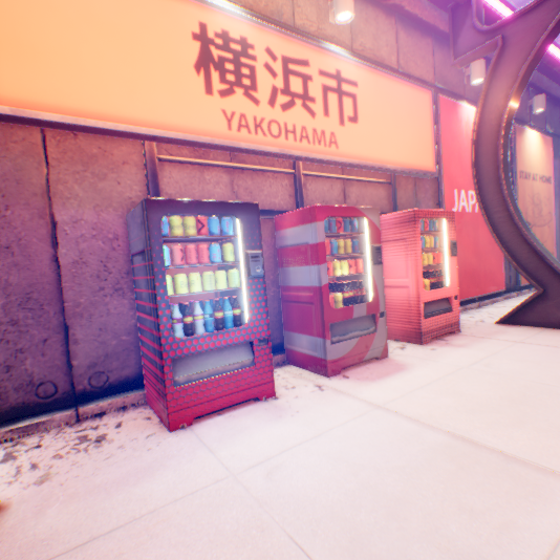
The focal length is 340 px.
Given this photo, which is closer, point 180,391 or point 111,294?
point 180,391

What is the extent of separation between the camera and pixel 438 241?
5.56 meters

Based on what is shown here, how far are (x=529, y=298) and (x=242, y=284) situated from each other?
16.2 feet

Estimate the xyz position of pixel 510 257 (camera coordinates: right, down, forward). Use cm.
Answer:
(397, -39, 566)

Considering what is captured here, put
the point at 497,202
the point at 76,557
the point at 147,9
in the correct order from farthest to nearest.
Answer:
the point at 497,202
the point at 147,9
the point at 76,557

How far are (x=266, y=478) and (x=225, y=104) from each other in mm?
3976

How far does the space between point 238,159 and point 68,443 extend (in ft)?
11.9

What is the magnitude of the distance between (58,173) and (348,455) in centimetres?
373

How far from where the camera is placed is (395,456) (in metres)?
2.29

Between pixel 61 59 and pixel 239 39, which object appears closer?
pixel 61 59

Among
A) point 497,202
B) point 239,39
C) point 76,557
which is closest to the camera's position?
point 76,557

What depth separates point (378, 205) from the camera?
237 inches

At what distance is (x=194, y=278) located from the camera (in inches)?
127

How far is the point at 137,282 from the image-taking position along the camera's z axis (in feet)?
11.4

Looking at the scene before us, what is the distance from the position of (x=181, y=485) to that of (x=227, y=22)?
4.86 meters

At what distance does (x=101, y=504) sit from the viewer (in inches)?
82.6

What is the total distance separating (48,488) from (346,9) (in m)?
6.60

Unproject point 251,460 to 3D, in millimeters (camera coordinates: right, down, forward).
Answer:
(-205, 1303, 2410)

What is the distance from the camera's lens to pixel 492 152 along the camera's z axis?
19.0 ft

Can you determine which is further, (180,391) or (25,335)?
(25,335)

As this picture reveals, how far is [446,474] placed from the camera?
6.73 ft

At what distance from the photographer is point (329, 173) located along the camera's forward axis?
538 cm

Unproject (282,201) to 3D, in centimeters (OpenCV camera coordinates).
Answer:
(4, -114, 490)
